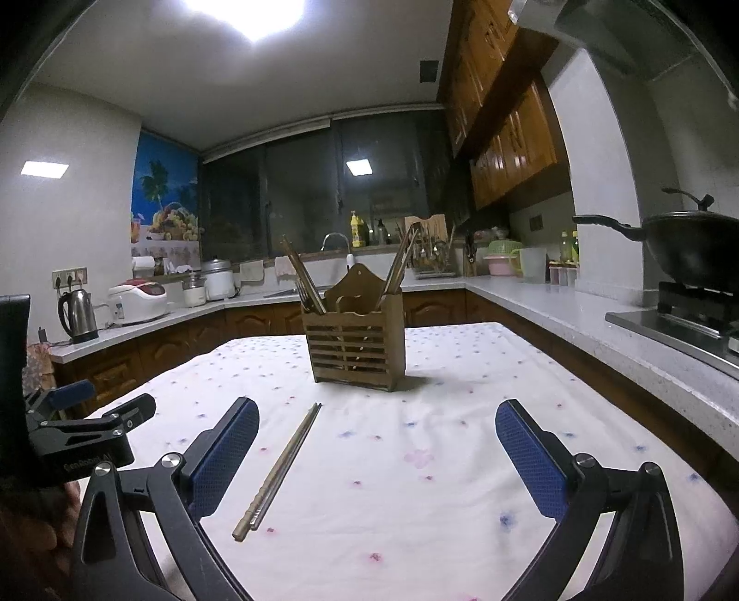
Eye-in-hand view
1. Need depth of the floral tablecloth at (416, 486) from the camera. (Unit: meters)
Maybe 0.207 m.
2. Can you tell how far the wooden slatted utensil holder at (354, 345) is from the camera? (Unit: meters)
Approximately 0.412 m.
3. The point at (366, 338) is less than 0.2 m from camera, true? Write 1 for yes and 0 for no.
0
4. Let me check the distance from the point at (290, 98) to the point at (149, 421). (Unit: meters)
About 2.261 m, straight-line.
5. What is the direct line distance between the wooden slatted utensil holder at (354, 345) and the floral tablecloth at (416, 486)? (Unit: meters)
It comes to 0.237 m.
